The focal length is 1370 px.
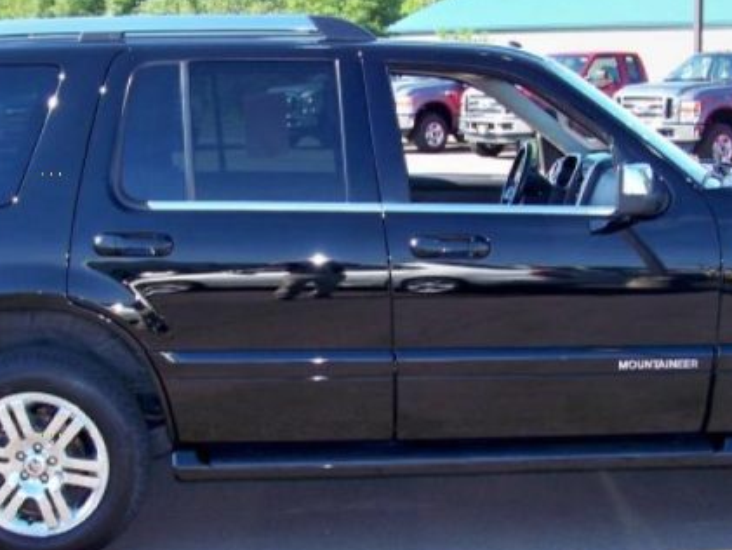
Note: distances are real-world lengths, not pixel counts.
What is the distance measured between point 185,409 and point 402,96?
69.8ft

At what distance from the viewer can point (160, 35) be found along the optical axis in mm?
5299

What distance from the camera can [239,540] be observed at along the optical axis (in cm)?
534

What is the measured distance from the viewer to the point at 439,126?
85.4 feet

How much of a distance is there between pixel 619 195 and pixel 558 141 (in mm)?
997

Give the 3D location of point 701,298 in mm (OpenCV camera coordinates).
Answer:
(1253, 87, 5087)

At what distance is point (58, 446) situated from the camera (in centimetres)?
502

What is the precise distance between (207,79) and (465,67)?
3.22 feet

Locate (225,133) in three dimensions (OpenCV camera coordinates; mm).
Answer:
(-524, -526, 5138)

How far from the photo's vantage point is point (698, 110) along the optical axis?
21.9 m

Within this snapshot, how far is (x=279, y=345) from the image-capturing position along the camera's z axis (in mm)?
4996

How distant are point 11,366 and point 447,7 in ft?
233

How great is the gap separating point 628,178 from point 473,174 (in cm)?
175

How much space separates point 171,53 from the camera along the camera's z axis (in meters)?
5.18

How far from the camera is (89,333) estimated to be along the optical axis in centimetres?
513

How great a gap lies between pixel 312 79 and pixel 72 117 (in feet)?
2.95

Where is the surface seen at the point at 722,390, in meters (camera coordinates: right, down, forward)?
(1.35, 0.44, 5.14)

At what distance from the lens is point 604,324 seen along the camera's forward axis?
5.06 meters
